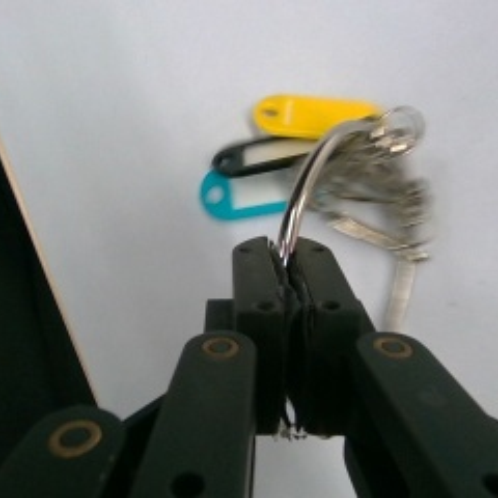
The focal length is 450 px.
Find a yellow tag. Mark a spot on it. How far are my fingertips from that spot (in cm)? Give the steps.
Where the fingertips would meet: at (275, 283), depth ≈ 11.2 cm
Yellow tag: at (297, 117), depth ≈ 16.8 cm
Ahead = object depth − fingertip depth = 16.8 − 11.2 = 5.6 cm
Right of the fingertips ≈ 1.3 cm
Down from the fingertips ≈ -5.8 cm
Distance = √(ahead² + right² + down²) = √(5.6² + 1.3² + (-5.8)²) = 8.2 cm
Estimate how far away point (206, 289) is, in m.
0.18
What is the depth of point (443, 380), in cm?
6.5
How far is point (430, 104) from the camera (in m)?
0.17
